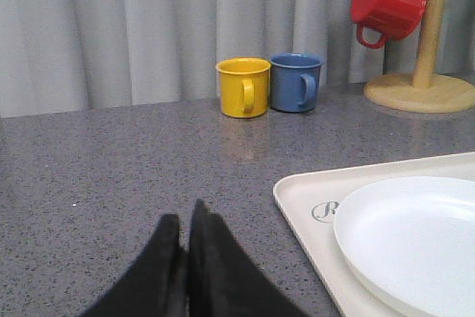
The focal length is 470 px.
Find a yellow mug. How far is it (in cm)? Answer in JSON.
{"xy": [244, 74], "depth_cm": 62.5}
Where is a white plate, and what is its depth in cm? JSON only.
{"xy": [417, 238], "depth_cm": 39.0}
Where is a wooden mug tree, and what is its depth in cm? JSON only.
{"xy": [424, 91], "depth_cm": 68.8}
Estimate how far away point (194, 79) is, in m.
0.751
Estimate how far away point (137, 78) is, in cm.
72.4
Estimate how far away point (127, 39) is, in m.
0.706
